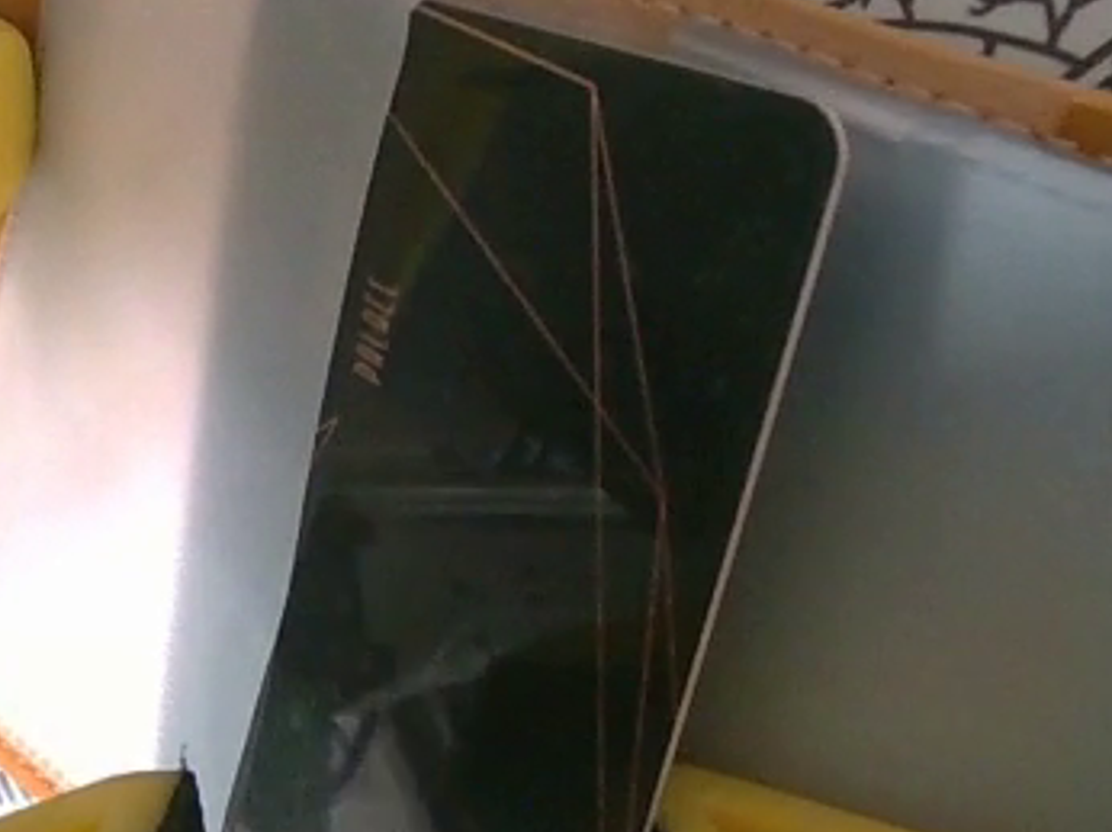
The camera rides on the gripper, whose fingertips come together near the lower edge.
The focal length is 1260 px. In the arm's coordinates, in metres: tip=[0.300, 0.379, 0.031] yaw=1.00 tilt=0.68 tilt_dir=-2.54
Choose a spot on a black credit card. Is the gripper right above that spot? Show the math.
Black credit card: at (522, 505)
Spot straight below the gripper: (412, 817)
Gap right in the image ~ 0.008 m
Gap up in the image ~ 0.026 m
Image right, in the arm's axes = (cos(yaw), sin(yaw)) = (cos(1.00), sin(1.00)) = (0.540, 0.841)
Image up, in the arm's axes = (-sin(yaw), cos(yaw)) = (-0.841, 0.540)
Move = gap right * image right + gap up * image up = 0.008 * (0.540, 0.841) + 0.026 * (-0.841, 0.540) = (-0.018, 0.021) m
Goal = tip + move = (0.300, 0.379) + (-0.018, 0.021) = (0.282, 0.400) m
Distance to move = sqrt((-0.018)**2 + 0.021**2) = 0.028 m
Lined up (within 0.02 m)? 0.028 >= 0.02, so no
